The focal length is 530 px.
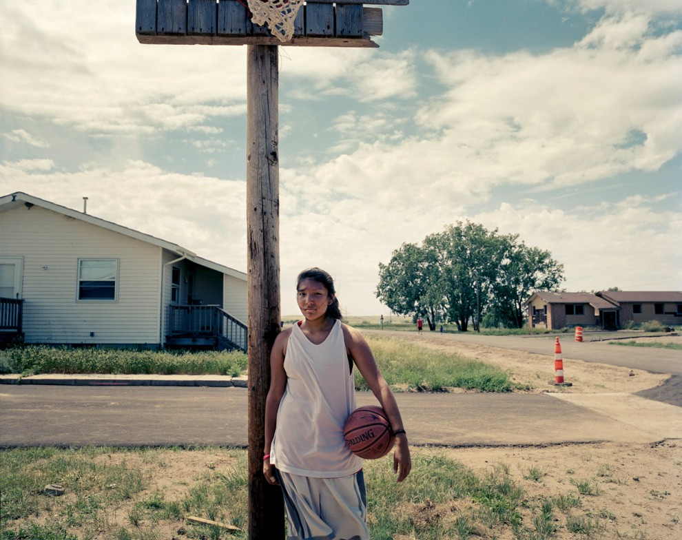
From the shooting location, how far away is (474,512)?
15.2 ft

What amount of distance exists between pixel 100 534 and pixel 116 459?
2.20 meters

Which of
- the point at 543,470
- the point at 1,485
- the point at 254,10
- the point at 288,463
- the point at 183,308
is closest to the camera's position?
the point at 288,463

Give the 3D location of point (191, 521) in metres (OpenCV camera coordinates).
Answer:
(-1.24, 2.08, 4.38)

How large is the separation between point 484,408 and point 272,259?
24.8 ft

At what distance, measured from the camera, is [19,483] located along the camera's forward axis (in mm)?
5109

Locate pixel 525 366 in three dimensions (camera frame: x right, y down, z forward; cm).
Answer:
(606, 317, 1736)

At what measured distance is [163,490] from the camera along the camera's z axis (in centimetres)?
512

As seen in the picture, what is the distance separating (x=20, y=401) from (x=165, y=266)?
9.82 meters

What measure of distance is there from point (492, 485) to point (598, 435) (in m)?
3.34

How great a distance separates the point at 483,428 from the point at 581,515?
3617 mm

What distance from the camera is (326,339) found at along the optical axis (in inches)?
119

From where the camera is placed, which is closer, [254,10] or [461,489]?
[254,10]

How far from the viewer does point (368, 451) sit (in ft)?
9.30

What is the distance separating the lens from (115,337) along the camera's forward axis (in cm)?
1853

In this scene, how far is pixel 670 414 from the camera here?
933cm

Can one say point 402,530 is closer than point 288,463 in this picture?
No

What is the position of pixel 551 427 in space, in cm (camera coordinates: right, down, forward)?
(327, 245, 824)

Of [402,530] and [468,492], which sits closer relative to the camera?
[402,530]

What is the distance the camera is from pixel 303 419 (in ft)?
9.70

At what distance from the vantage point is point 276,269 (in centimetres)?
357

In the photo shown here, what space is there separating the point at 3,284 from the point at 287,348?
63.3 ft

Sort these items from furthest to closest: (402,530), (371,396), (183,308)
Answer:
1. (183,308)
2. (371,396)
3. (402,530)
